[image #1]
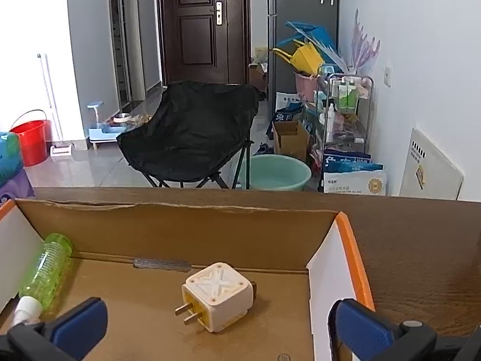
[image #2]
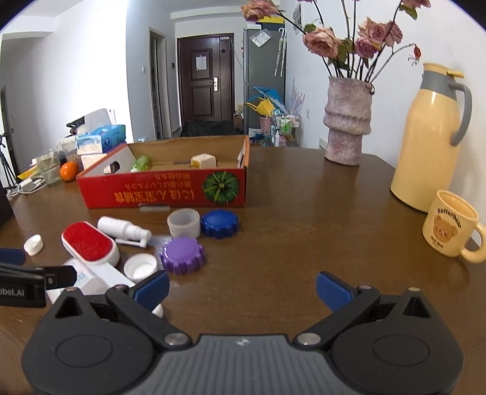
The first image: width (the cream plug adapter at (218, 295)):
5.4 centimetres.
